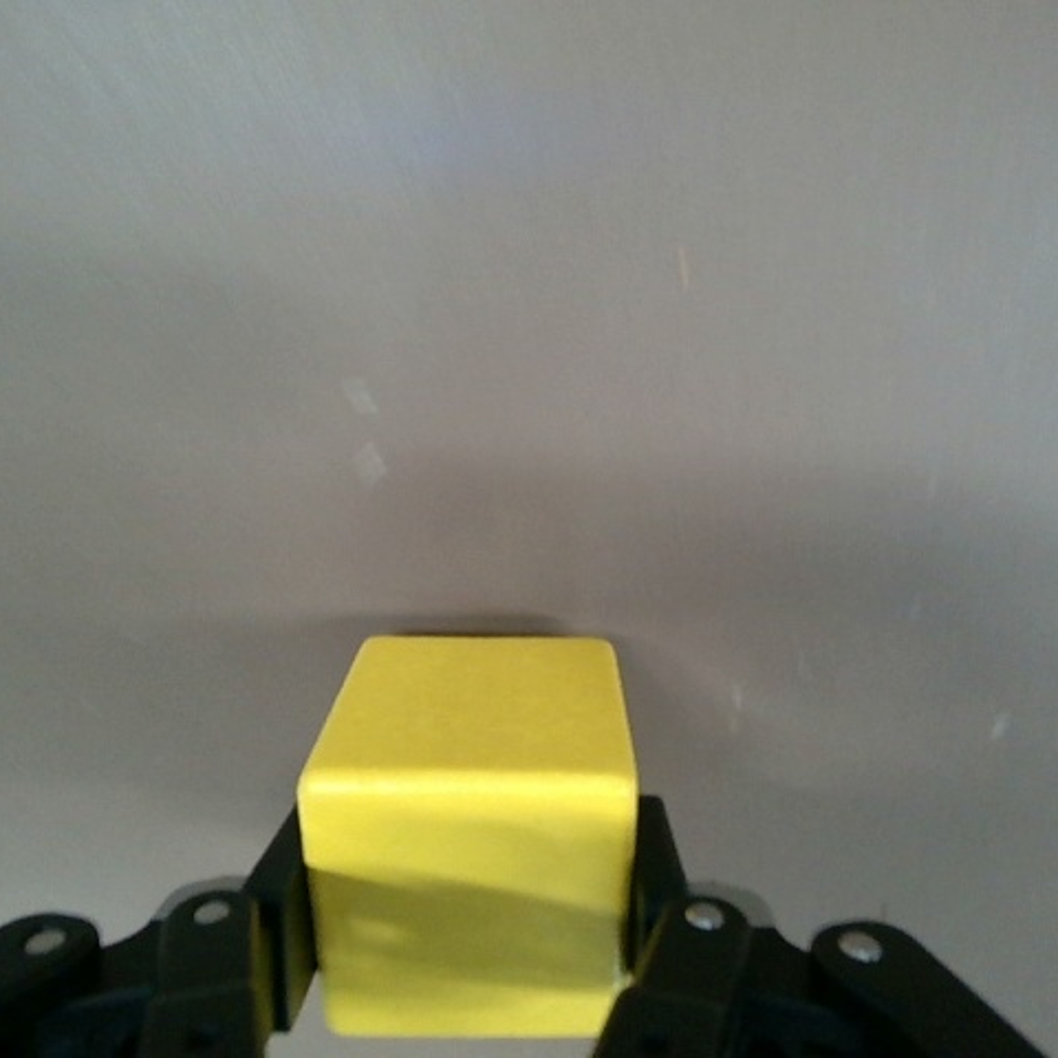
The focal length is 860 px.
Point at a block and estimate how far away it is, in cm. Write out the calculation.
Location: (466, 787)
Endpoints: (303, 836), (633, 836)
Size in the image = 633 - 303 = 330 px
Real size ≈ 4.9 cm
Distance from the camera = focal length · real size / size in the image = 860 · 4.9 / 330 = 12.8 cm
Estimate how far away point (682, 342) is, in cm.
17.0
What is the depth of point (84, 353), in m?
0.171
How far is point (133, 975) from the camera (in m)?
0.106
